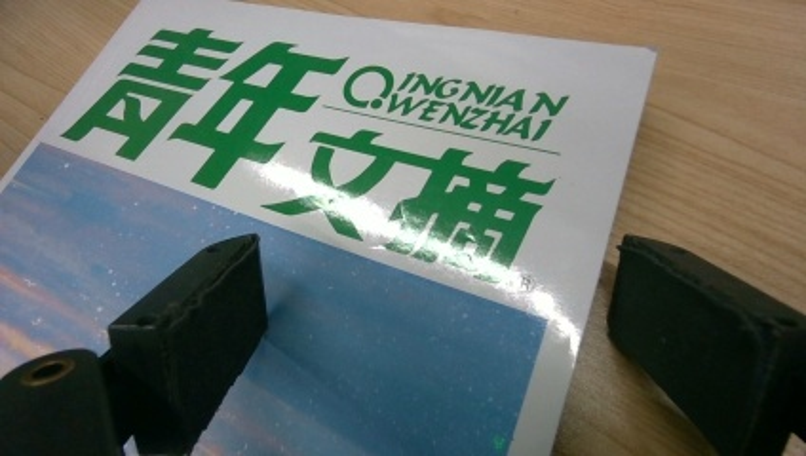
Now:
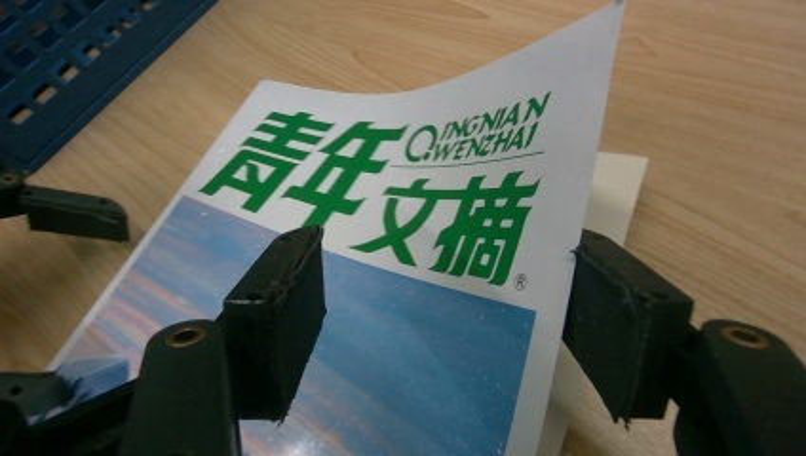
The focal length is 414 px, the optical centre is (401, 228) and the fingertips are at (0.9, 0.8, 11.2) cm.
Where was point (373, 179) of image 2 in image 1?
[296, 119]
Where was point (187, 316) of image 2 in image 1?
[37, 305]
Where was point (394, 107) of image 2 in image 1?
[328, 32]
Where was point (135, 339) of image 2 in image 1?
out of view
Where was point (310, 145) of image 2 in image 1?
[209, 70]
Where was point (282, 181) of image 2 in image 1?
[170, 118]
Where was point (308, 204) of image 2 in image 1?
[205, 147]
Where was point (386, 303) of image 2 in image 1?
[317, 284]
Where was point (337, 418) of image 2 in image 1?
[245, 439]
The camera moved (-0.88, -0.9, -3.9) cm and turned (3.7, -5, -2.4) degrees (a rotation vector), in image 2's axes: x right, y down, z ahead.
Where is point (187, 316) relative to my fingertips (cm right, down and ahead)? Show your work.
Same point in image 1: (37, 305)
Lens distortion: small
With the camera's turn undone = (37, 305) rotated by (-3.7, 5, 2.4) degrees = (90, 313)
Shift in x = 90 - 187 = -97 px
Pixels from centre = 90 - 401 = -311 px
Depth = (focal length · move right - pixels from centre · move ahead) / shift = (414 · (-0.88) - (-311) · (-3.9)) / (-97) = (-364.32 - 1212.9) / (-97) = -1577.22 / (-97) = 16.3 cm
Right of the camera = (x - centre x) · depth / focal length = (187 - 401) · 16.3 / 414 = -8.4 cm
Down from the camera = (y - centre y) · depth / focal length = (316 - 228) · 16.3 / 414 = 3.5 cm
Offset = (right, down, depth) - fingertips = (-8.4, 3.5, 16.3) - (0.9, 0.8, 11.2) = (-9.3, 2.7, 5.1) cm
Would closing now pinch that exact spot? no
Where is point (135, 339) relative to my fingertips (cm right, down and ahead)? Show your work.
Same point in image 1: out of view, so can't triangulate
Depth by eye ≈ 16.2 cm
Right of the camera = (x - centre x) · depth / focal length = (135 - 401) · 16.2 / 414 = -10.4 cm
Down from the camera = (y - centre y) · depth / focal length = (339 - 228) · 16.2 / 414 = 4.3 cm
Offset = (right, down, depth) - fingertips = (-10.4, 4.3, 16.2) - (0.9, 0.8, 11.2) = (-11.3, 3.5, 5.0) cm
Would closing now pinch that exact spot? no
